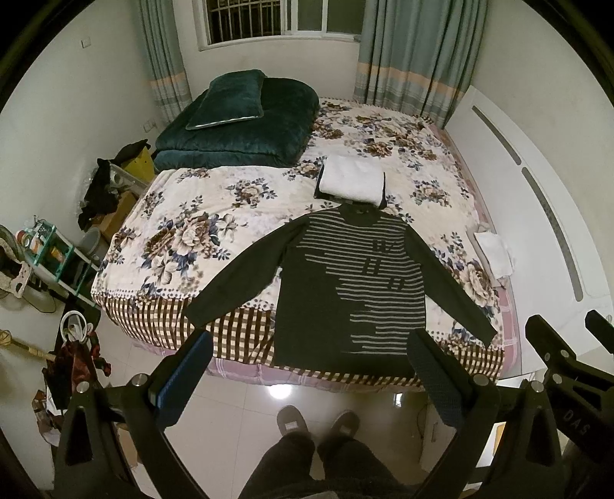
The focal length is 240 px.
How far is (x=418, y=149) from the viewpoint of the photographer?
102.5 cm

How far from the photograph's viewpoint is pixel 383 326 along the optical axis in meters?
0.597

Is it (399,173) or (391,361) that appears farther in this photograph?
(399,173)

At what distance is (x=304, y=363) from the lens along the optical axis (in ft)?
1.819

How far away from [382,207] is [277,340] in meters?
0.579

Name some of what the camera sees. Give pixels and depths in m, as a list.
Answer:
- flat striped knit sweater [356,284]: 0.659 m

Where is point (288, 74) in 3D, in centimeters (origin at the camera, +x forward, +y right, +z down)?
(128.7, -14.3, -131.9)

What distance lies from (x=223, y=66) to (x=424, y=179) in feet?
5.324

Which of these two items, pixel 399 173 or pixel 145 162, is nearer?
pixel 399 173

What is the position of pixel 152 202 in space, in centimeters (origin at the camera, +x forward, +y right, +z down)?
(84.4, -68.1, -25.4)

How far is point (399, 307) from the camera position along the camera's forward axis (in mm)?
624

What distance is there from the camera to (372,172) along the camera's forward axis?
79.6 centimetres

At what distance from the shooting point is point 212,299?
0.614 metres

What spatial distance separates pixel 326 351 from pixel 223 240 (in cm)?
46.3

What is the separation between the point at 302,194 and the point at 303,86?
29.14 inches

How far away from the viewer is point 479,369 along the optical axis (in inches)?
20.56

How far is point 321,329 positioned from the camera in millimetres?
590

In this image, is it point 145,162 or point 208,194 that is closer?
point 208,194
